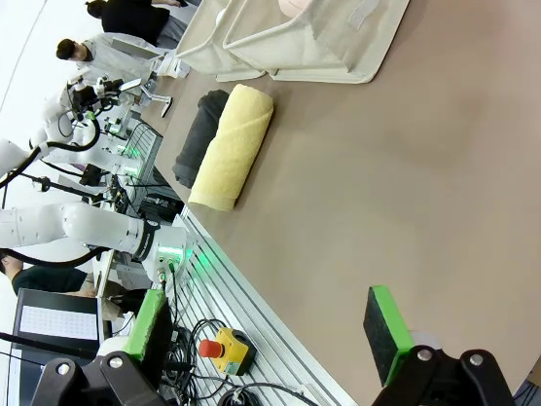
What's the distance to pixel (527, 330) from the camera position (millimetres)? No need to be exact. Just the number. 205
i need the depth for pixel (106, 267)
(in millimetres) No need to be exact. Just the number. 2045
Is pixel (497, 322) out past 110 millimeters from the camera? yes
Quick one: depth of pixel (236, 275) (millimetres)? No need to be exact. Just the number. 818
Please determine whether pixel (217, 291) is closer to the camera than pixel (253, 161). no
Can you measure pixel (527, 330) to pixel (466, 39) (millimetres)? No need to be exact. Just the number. 299
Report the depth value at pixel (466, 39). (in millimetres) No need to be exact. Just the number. 316
